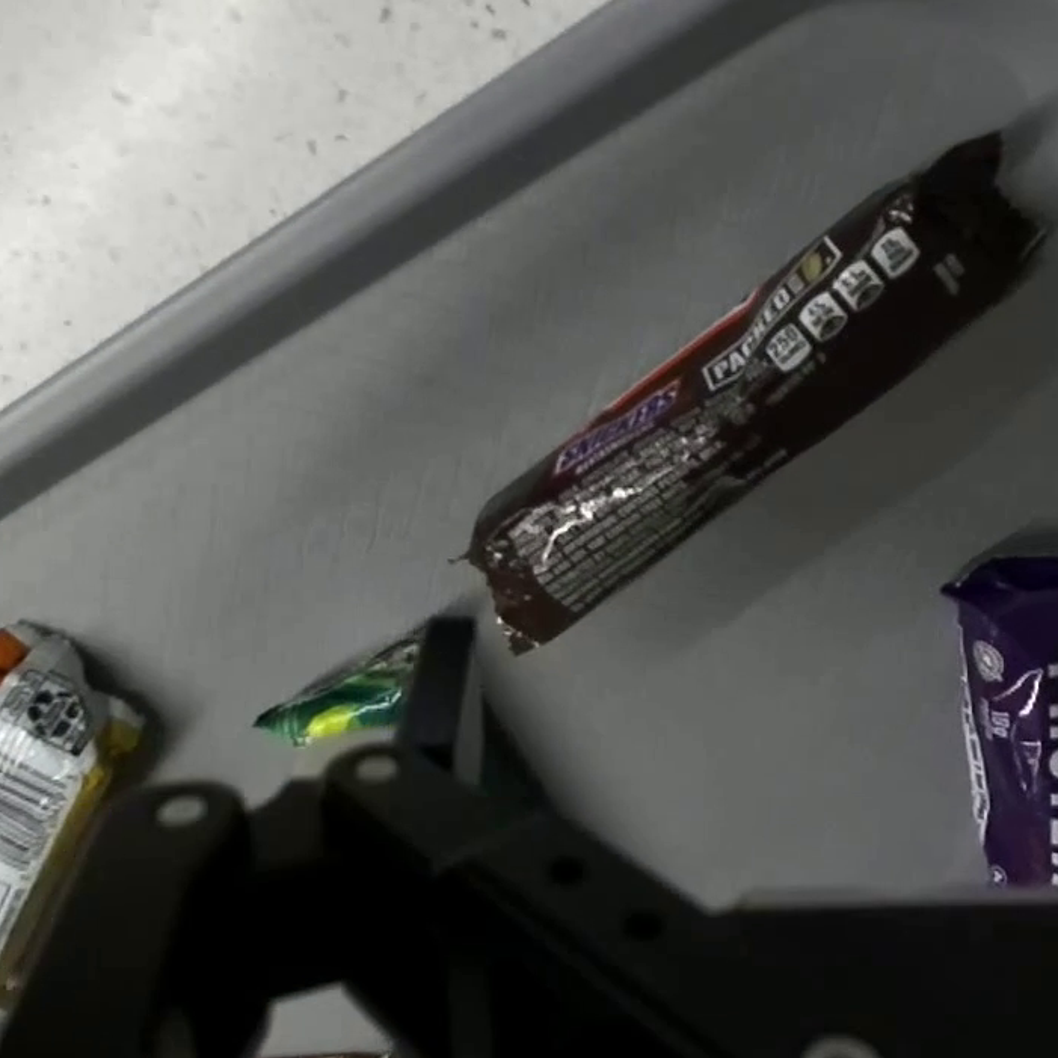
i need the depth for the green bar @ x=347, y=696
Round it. Approximately 27 centimetres.
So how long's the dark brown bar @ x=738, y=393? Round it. Approximately 13 centimetres.
